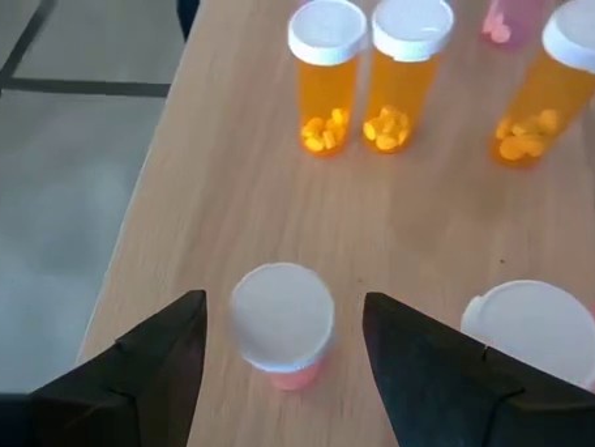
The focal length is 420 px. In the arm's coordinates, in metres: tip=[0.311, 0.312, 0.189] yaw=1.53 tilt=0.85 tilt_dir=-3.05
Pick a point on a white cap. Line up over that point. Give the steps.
White cap: pixel (328, 24)
Going straight down, the gripper lands at: (293, 312)
Error right in the picture ≈ 0.017 m
Error up in the picture ≈ 0.097 m
Picture right, in the arm's axes = (cos(yaw), sin(yaw)) = (cos(1.53), sin(1.53)) = (0.041, 0.999)
Picture up, in the arm's axes = (-sin(yaw), cos(yaw)) = (-0.999, 0.041)
Move = error right · picture right + error up · picture up = 0.017 · (0.041, 0.999) + 0.097 · (-0.999, 0.041) = (-0.096, 0.021) m
Target = tip + move = (0.311, 0.312) + (-0.096, 0.021) = (0.215, 0.333) m
Length of the move = √((-0.096)² + 0.021²) = 0.098 m
Lined up before the move (within 0.02 m)? 0.098 ≥ 0.02, so no
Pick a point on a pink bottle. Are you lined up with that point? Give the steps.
Pink bottle: pixel (514, 18)
Going straight down, the gripper lands at: (293, 312)
Error right in the picture ≈ 0.112 m
Error up in the picture ≈ 0.157 m
Picture right, in the arm's axes = (cos(yaw), sin(yaw)) = (cos(1.53), sin(1.53)) = (0.041, 0.999)
Picture up, in the arm's axes = (-sin(yaw), cos(yaw)) = (-0.999, 0.041)
Move = error right · picture right + error up · picture up = 0.112 · (0.041, 0.999) + 0.157 · (-0.999, 0.041) = (-0.152, 0.118) m
Target = tip + move = (0.311, 0.312) + (-0.152, 0.118) = (0.159, 0.430) m
Length of the move = √((-0.152)² + 0.118²) = 0.192 m
Lined up (within 0.02 m)? 0.192 ≥ 0.02, so no
